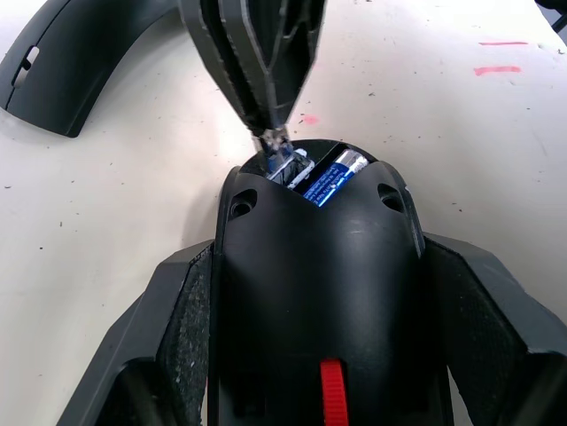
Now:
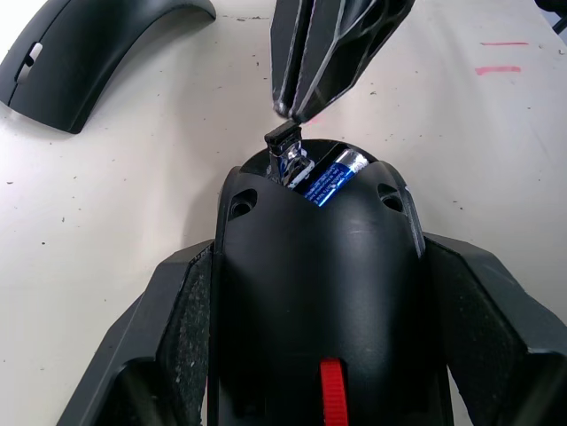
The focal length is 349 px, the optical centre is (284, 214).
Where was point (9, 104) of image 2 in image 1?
[6, 108]
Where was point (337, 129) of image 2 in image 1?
[337, 129]
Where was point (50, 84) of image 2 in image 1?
[48, 88]
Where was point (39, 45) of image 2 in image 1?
[36, 49]
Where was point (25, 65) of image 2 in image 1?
[22, 68]
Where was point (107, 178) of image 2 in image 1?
[105, 182]
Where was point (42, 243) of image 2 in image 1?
[40, 248]
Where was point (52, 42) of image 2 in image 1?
[49, 46]
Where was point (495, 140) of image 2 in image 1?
[495, 140]
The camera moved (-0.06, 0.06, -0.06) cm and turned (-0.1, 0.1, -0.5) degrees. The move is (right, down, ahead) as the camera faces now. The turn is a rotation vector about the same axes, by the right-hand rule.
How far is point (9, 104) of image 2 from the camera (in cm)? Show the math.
In image 1: (6, 108)
Lens distortion: too large to triangulate
Depth by eye ≈ 14.0 cm
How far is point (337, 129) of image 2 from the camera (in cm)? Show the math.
In image 1: (337, 129)
Lens distortion: small
Without the rotation = (337, 129) rotated by (0.1, -0.1, 0.5) degrees = (337, 129)
Shift in x = 337 − 337 = 0 px, too small to triangulate
Depth by eye ≈ 14.1 cm
